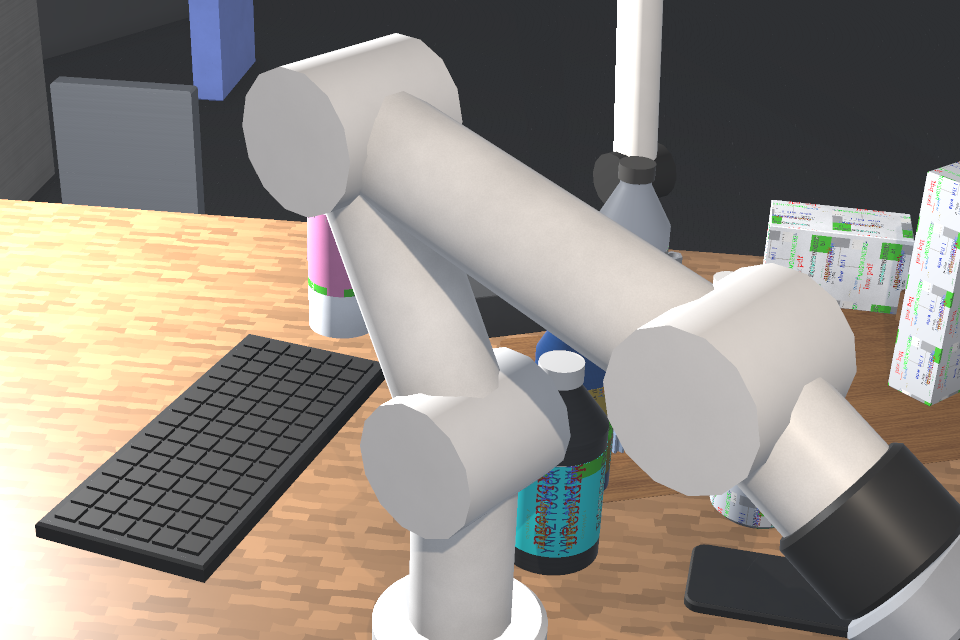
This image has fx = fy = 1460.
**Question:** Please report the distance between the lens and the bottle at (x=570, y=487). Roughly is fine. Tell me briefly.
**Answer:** 95 cm or so.

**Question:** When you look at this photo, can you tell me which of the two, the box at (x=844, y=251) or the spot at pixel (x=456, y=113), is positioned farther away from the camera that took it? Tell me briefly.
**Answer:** The box at (x=844, y=251) lies farther out.

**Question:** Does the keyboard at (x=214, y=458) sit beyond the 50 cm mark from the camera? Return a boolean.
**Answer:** True

